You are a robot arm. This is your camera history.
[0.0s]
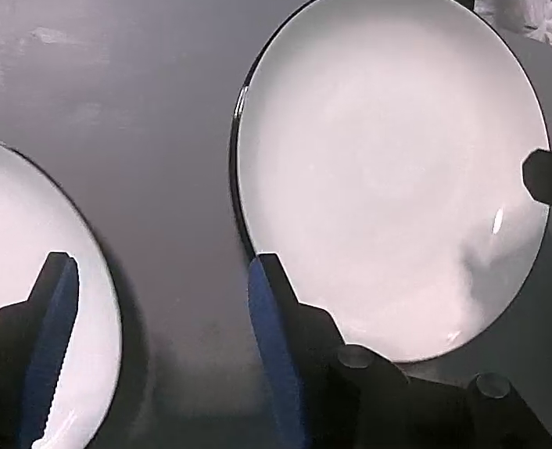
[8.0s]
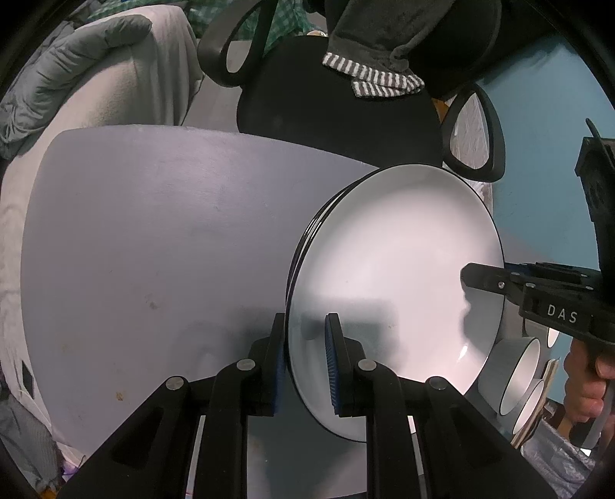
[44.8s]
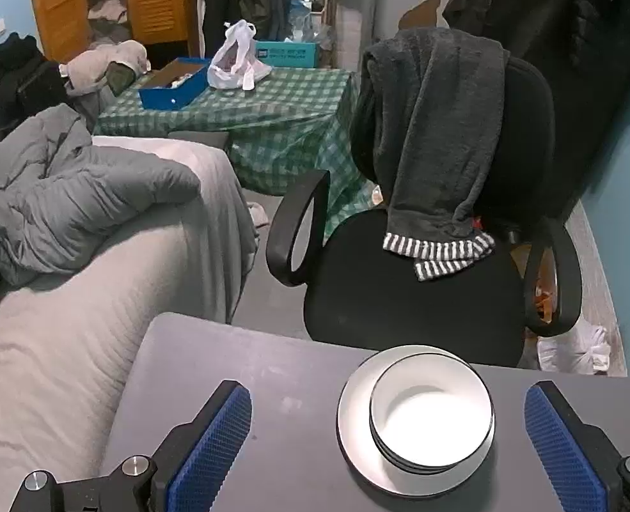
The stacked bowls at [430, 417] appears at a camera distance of 0.32 m.
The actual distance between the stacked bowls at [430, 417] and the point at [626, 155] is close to 0.97 m.
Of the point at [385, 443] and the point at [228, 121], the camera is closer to the point at [385, 443].
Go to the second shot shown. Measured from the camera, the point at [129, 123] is 0.45 m away.
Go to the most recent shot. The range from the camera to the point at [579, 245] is 1.04 m.
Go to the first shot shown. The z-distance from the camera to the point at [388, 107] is 0.23 m.
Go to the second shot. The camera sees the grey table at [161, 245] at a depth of 0.15 m.
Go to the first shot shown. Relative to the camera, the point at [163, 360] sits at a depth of 0.22 m.
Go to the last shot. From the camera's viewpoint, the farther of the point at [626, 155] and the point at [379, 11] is the point at [379, 11].
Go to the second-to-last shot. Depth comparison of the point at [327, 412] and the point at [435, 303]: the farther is the point at [435, 303].
